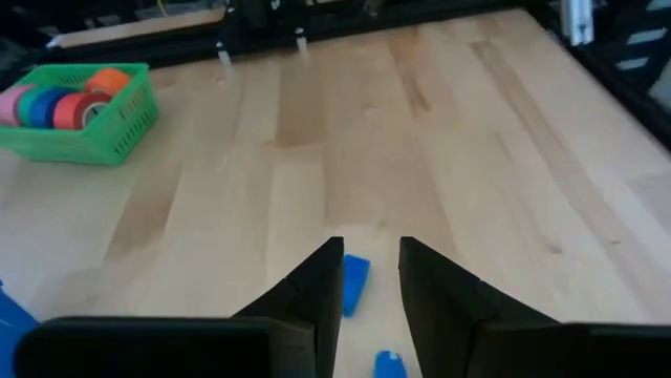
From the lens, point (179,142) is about 36.1cm away.
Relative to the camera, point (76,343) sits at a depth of 3.6cm.
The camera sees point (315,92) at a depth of 38.5cm.
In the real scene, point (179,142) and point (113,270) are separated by 14.8cm, point to point.
